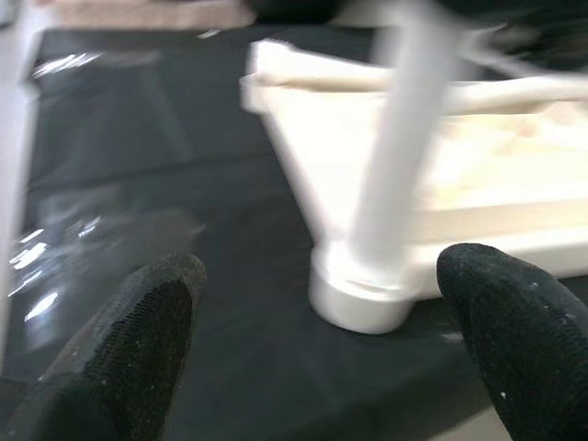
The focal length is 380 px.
Distance (the socket seen at x=358, y=298, the point at x=386, y=197) (m) ... 0.065
the point at x=168, y=96 distance from viewpoint (m) ... 0.478
farthest of the point at x=386, y=197 and the socket seen at x=358, y=298 ... socket seen at x=358, y=298
estimated 3D distance, the point at x=407, y=233 to the point at x=269, y=240 (m) ... 0.123
the point at x=407, y=233 to the point at x=65, y=353 depth separation (m) ... 0.141
the point at x=269, y=240 distance from lens (m) ... 0.295
range to the point at x=322, y=112 (m) ... 0.423
